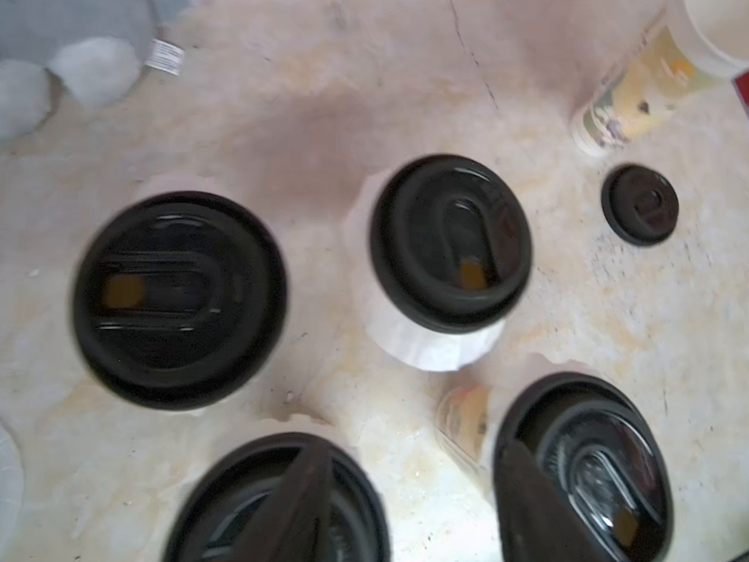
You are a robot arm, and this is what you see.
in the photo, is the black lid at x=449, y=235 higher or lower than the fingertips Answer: higher
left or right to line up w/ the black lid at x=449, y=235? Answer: right
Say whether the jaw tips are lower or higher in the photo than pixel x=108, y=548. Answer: higher
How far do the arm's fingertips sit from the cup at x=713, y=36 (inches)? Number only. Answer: 15.1
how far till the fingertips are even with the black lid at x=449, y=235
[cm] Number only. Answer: 11.2
